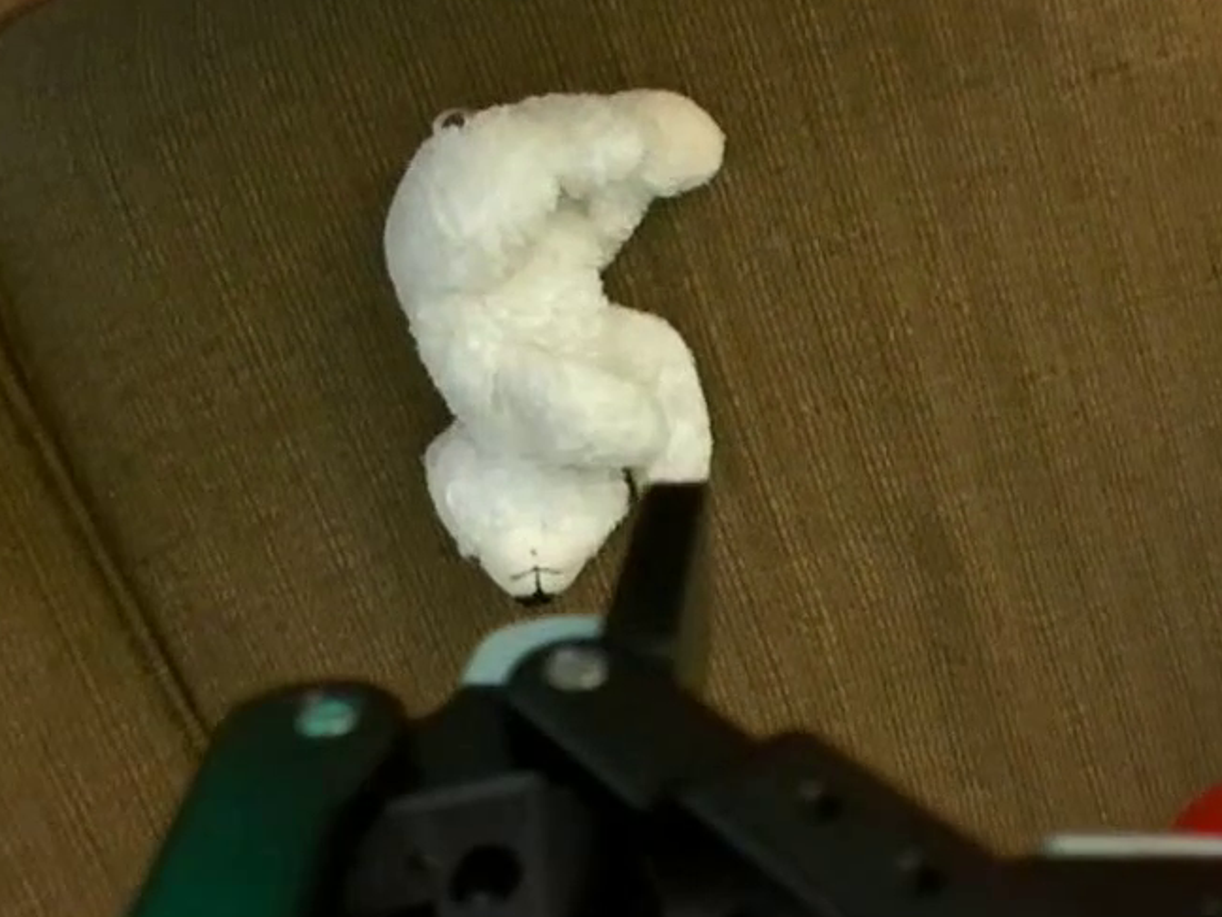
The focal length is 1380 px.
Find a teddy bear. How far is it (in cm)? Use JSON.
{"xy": [513, 342], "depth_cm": 48.3}
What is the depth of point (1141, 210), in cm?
57.4
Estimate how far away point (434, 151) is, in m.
0.461
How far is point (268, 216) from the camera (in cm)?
51.7
